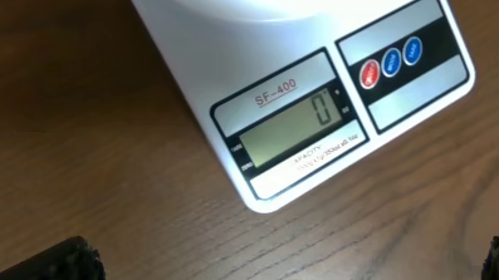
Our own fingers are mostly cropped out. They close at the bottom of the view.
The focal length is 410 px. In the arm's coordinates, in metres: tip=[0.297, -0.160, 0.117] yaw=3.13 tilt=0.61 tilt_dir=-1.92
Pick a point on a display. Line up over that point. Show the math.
Display: at (292, 126)
Where the gripper would land: (240, 211)
Gap right in the picture ≈ 0.023 m
Gap up in the picture ≈ 0.044 m
Picture right, in the arm's axes = (cos(yaw), sin(yaw)) = (cos(3.13), sin(3.13)) = (-1.000, 0.012)
Picture up, in the arm's axes = (-sin(yaw), cos(yaw)) = (-0.012, -1.000)
Move = gap right × picture right + gap up × picture up = 0.023 × (-1.000, 0.012) + 0.044 × (-0.012, -1.000) = (-0.024, -0.044) m
New position = tip + move = (0.297, -0.160) + (-0.024, -0.044) = (0.273, -0.204) m
Distance to move = √((-0.024)² + (-0.044)²) = 0.050 m
Already lined up (within 0.02 m)? 0.050 ≥ 0.02, so no
